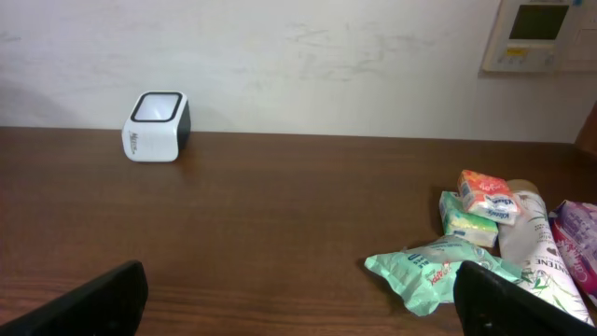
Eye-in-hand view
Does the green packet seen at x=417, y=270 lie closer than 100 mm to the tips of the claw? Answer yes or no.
No.
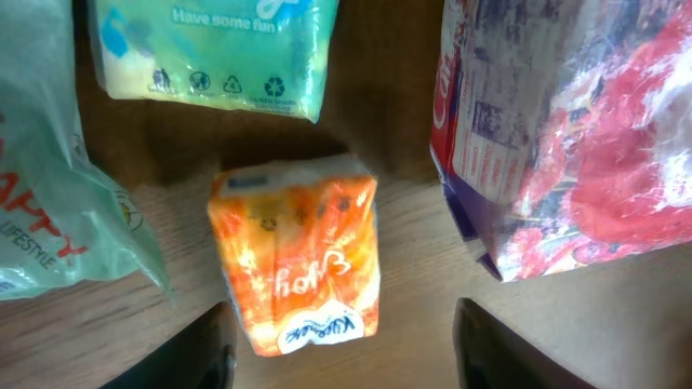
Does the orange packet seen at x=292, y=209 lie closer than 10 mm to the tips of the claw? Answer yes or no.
No.
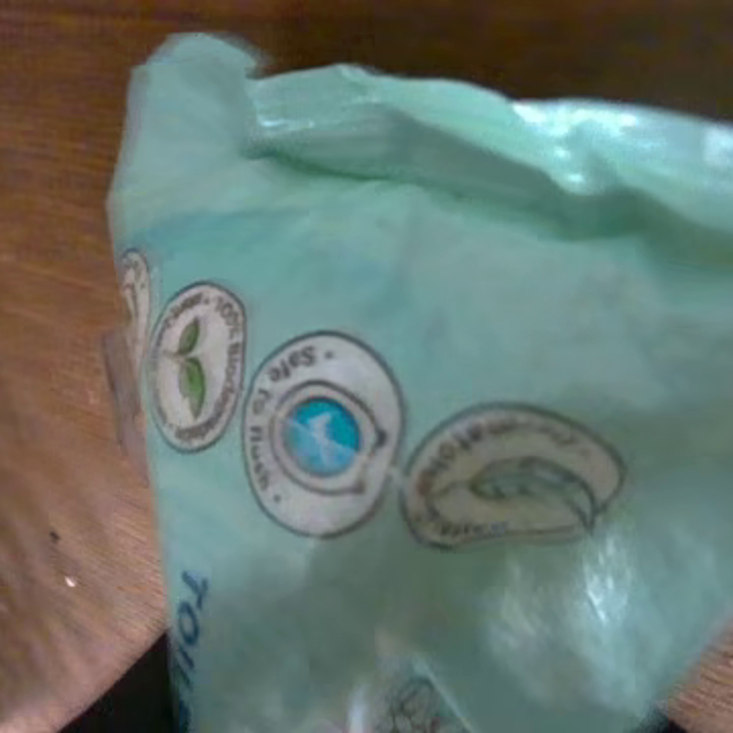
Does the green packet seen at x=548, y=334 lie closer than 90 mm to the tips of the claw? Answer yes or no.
Yes.
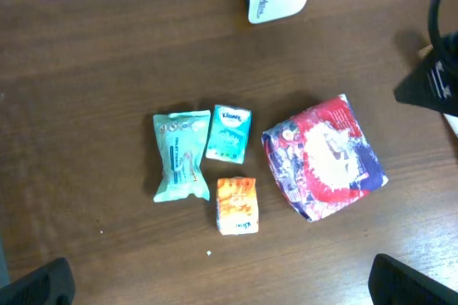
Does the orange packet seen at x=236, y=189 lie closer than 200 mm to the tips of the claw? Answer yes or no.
No.
